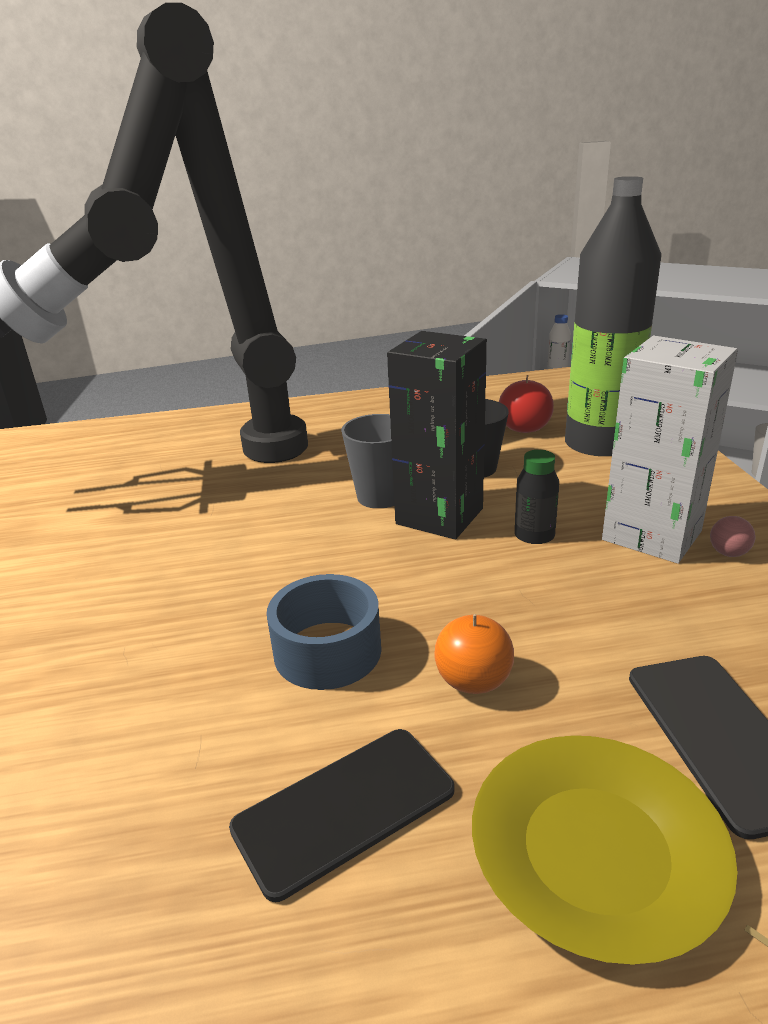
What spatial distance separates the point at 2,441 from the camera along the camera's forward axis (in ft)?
3.45

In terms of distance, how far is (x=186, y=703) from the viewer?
1.951 ft

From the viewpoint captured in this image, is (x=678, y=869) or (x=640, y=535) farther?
(x=640, y=535)

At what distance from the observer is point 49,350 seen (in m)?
3.83

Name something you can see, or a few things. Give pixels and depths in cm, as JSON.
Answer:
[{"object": "bottle", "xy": [537, 498], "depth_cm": 73.7}, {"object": "box", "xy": [438, 431], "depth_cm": 72.4}]

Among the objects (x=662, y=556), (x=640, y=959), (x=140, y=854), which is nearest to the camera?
(x=640, y=959)

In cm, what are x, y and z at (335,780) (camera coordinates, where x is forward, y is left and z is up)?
(51.3, 3.3, -18.5)

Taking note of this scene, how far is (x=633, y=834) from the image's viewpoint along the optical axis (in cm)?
47.1

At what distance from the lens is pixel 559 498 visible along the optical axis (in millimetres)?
841

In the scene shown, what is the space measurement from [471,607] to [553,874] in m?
0.27

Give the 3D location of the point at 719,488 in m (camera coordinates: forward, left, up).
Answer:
(0.842, -0.378, 0.027)

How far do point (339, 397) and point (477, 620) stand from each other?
0.63 meters

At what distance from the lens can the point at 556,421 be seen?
3.339 feet

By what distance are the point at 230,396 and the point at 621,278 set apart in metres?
2.96

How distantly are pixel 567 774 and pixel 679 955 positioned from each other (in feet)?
0.43

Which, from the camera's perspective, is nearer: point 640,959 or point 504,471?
point 640,959

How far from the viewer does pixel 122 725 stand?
578mm

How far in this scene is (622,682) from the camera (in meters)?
0.59
